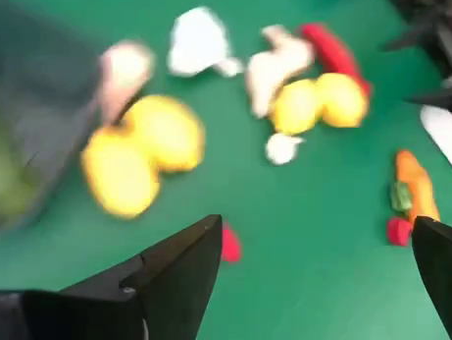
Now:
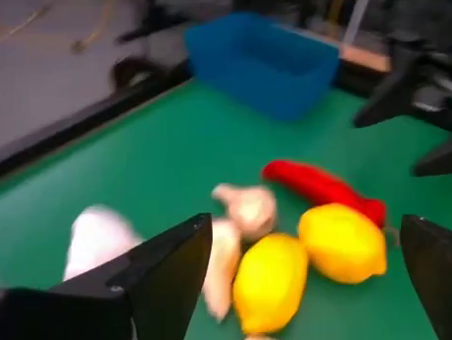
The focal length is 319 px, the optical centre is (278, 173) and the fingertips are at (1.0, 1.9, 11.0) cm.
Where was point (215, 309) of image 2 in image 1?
[257, 110]
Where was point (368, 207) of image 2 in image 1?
[364, 86]
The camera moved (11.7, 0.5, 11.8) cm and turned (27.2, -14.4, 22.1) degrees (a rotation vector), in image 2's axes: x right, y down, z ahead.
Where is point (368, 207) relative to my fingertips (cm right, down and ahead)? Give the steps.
Match in image 1: (364, 86)
Lens distortion: small
With the camera's turn undone = (364, 86) rotated by (-27.2, 14.4, -22.1) degrees = (439, 193)
Shift in x = 439 − 368 = 71 px
Pixels from centre = 439 − 278 = 161 px
Depth = (focal length × move right − pixels from centre × move ahead) ÷ shift = (319 × 11.7 − 161 × 11.8) ÷ 71 = (3732.3 − 1899.8) ÷ 71 = 1832.5 ÷ 71 = 25.8 cm
Right of the camera = (x − centre x) × depth ÷ focal length = (368 − 278) × 25.8 ÷ 319 = 7.3 cm
Down from the camera = (y − centre y) × depth ÷ focal length = (207 − 173) × 25.8 ÷ 319 = 2.7 cm
From the fingertips = (right, down, depth) − fingertips = (7.3, 2.7, 25.8) − (1.0, 1.9, 11.0) = (6.3, 0.8, 14.8) cm
Between the fingers? no
